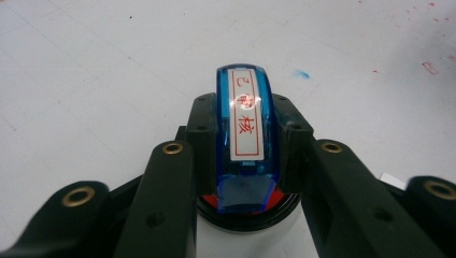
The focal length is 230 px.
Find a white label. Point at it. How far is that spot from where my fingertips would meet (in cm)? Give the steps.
Where the fingertips would meet: at (238, 119), depth ≈ 10.8 cm
White label: at (245, 122), depth ≈ 8.8 cm
Ahead = object depth - fingertip depth = 8.8 - 10.8 = -2.0 cm
Right of the fingertips ≈ 0.2 cm
Down from the fingertips ≈ 0.2 cm
Distance = √(ahead² + right² + down²) = √((-2.0)² + 0.2² + 0.2²) = 2.0 cm
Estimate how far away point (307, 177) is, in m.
0.083
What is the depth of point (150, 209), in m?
0.053
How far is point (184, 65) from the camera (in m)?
0.184
